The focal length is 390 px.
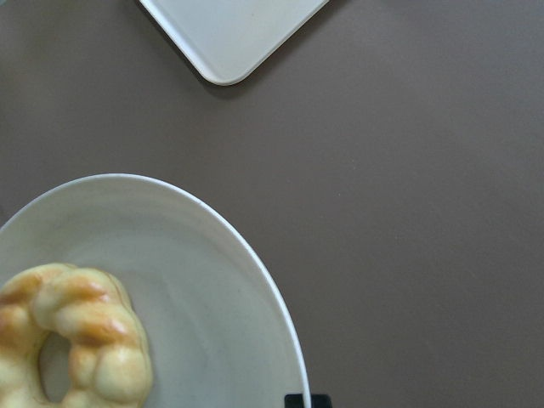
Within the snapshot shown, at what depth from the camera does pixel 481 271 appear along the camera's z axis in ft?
0.986

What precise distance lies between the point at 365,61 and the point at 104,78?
281mm

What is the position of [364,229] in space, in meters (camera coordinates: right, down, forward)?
(0.076, 0.022, 0.329)

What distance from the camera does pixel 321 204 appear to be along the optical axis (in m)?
0.343

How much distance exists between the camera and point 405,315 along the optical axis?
310 millimetres

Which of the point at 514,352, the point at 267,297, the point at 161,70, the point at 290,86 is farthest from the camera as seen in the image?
the point at 161,70

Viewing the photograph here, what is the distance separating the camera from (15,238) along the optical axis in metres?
0.206

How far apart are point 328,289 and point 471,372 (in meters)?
0.120

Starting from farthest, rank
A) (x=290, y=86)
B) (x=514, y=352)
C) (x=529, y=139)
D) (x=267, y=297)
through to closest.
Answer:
(x=290, y=86) > (x=529, y=139) > (x=514, y=352) > (x=267, y=297)

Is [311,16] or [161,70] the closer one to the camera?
[311,16]

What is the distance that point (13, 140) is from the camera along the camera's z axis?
0.453 meters

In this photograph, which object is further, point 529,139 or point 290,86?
point 290,86

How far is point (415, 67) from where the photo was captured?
34.1 centimetres

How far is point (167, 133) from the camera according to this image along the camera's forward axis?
0.398 metres

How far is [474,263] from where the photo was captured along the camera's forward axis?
303 mm

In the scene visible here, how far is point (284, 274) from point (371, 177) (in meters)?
0.113

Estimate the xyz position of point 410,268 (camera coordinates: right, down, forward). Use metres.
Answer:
(0.110, 0.052, 0.315)

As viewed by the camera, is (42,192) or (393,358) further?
(42,192)

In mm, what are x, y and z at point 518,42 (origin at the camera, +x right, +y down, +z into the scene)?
(201, -132, 321)

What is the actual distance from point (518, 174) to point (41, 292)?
1.088ft

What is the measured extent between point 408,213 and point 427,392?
5.39 inches

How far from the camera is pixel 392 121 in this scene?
338mm

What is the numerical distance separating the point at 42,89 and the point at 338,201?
36.7 centimetres
